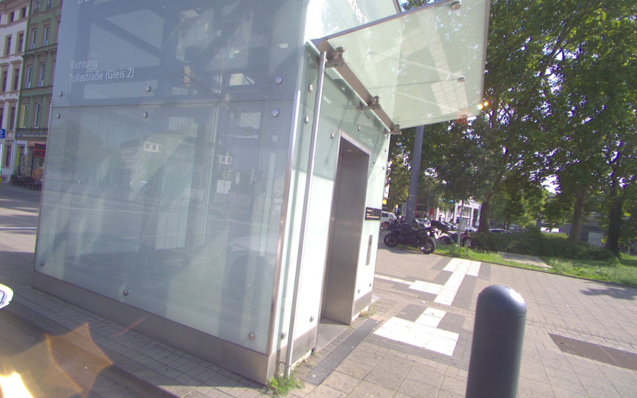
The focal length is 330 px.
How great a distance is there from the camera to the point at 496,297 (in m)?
6.85

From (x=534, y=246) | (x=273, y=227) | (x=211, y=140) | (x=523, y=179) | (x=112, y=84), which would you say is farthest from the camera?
(x=523, y=179)

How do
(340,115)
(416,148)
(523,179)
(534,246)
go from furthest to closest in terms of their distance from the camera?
1. (523,179)
2. (534,246)
3. (416,148)
4. (340,115)

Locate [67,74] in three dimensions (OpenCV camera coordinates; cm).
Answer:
(-290, -147, 376)

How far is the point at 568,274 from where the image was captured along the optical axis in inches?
411

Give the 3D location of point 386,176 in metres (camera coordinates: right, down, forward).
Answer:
(0.99, -0.45, 4.90)

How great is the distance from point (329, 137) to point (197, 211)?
1.32 metres

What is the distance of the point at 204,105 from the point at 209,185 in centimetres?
67

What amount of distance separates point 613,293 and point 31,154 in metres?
39.3

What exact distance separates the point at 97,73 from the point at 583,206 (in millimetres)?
29973

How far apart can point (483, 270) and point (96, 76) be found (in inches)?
402

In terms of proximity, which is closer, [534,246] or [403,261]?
[403,261]

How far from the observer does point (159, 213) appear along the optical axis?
3008mm

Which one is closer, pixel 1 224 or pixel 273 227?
pixel 273 227

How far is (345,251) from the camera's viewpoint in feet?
13.9

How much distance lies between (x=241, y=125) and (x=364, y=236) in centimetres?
220

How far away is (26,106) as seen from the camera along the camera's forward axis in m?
29.9

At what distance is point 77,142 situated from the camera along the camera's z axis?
142 inches

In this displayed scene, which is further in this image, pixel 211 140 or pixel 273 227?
pixel 211 140

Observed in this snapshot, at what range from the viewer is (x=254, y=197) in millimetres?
2593

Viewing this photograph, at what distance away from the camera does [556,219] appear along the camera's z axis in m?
30.8

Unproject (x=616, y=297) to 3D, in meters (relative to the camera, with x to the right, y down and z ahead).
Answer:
(7.37, 2.14, 8.13)

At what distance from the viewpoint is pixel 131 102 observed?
3223 millimetres
